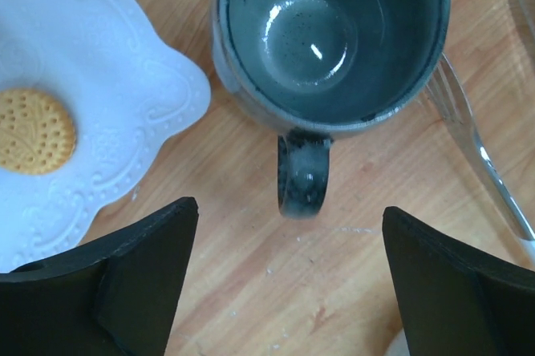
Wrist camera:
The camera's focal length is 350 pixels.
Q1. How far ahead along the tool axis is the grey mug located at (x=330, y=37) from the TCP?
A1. 0.099 m.

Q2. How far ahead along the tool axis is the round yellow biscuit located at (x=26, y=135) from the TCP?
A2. 0.047 m.

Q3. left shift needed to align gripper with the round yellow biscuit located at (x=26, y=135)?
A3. Yes.

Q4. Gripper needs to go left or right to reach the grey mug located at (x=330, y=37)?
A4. Right.

